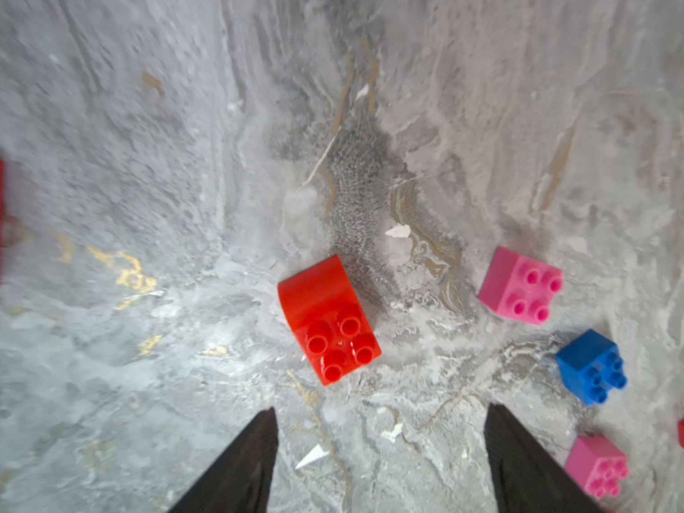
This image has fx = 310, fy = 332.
If the arm on the image's left takes whichever of the two is further left, which does it take, the pink brick at 521,285 or the small red studded plastic brick at 322,306?
Answer:
The small red studded plastic brick.
If the small red studded plastic brick at 322,306 were slid straight toward the pink brick at 521,285, would it move right or left across the image?
Answer:
Right.
